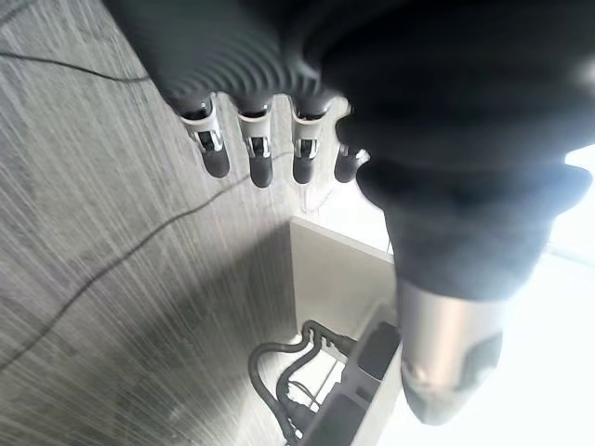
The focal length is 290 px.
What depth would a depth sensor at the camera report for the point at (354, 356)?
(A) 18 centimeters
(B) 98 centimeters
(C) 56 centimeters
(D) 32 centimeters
(B) 98 centimeters
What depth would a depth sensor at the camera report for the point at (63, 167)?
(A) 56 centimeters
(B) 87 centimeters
(A) 56 centimeters
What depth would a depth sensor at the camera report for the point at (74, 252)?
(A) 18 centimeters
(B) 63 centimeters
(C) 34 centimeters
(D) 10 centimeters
(B) 63 centimeters
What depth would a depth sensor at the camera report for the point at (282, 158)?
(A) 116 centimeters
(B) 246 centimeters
(A) 116 centimeters
